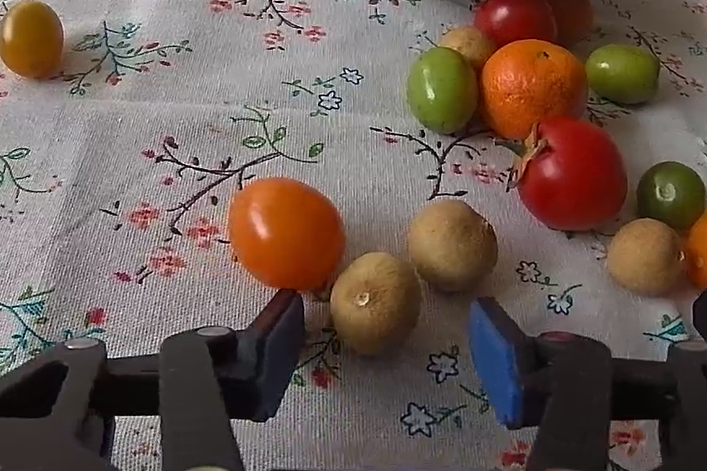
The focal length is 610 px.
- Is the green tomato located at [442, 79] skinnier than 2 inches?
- Yes.
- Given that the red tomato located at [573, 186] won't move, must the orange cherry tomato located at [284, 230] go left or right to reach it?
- Right.
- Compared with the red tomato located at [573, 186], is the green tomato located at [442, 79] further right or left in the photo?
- Left.
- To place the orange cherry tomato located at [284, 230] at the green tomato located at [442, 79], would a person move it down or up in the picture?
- Up.
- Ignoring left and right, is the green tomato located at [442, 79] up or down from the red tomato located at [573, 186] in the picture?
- Up.
